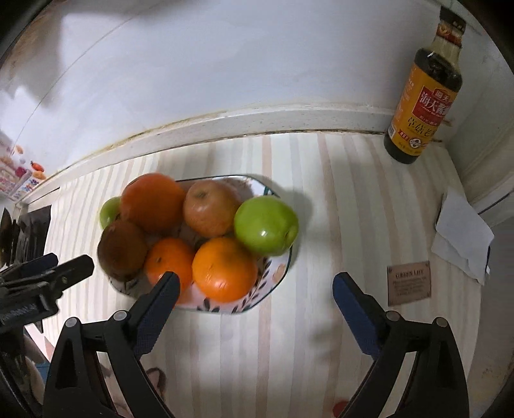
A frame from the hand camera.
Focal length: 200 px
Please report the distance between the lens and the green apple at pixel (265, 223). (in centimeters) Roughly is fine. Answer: 16 centimeters
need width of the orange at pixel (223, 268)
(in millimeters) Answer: 60 millimeters
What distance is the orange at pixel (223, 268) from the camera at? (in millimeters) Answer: 164 millimeters
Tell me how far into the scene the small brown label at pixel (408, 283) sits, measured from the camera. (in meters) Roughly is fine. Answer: 0.18 meters
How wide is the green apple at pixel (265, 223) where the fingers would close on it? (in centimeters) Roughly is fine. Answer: 6 centimeters
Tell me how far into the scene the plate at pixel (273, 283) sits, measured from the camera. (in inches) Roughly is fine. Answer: 7 inches
